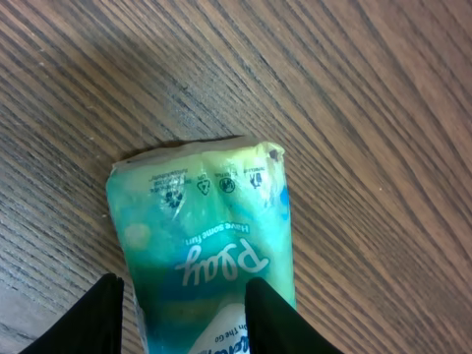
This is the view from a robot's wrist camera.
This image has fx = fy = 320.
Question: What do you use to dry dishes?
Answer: A dish towel

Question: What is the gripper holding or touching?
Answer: Its fingers are around a teal-green packet, but it isn't clear whether they are gripping it.

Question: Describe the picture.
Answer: A shiny teal-green packet lies upside down on a striped wood-grain surface, with two dark gripper fingers at the bottom of the view.

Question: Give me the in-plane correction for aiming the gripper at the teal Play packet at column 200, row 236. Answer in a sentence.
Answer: Lining the jaws up with the teal Play packet at column 200, row 236 requires a translation of 0.3 cm to the right and 1.8 cm up.

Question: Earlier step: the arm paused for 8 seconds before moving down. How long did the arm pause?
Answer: 8 seconds

